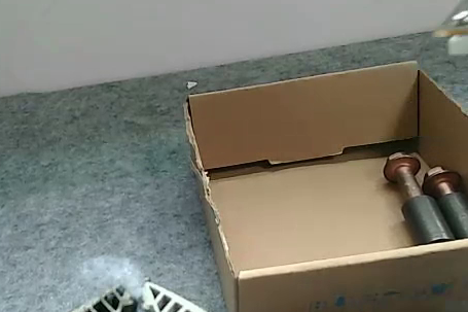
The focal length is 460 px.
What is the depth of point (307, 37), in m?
0.439
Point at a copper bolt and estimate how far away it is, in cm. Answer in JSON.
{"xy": [440, 181], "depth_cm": 27.0}
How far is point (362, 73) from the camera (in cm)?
29.6
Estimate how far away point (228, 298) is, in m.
0.223
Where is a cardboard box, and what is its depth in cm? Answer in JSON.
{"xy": [315, 248], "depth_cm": 26.2}
